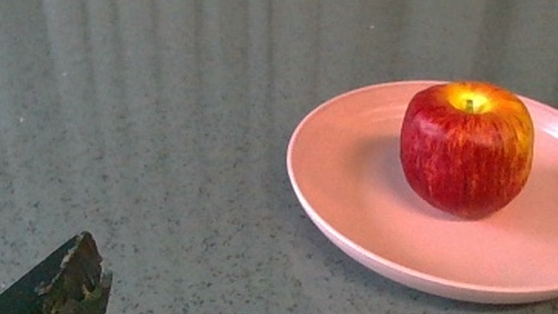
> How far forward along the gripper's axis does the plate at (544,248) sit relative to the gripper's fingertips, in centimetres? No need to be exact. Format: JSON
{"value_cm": 16}
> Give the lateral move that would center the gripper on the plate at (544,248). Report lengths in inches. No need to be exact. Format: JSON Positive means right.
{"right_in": 5}
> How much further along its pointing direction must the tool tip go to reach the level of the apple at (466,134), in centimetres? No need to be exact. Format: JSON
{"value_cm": 18}
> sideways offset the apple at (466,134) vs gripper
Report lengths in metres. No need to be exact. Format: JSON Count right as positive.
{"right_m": 0.08}
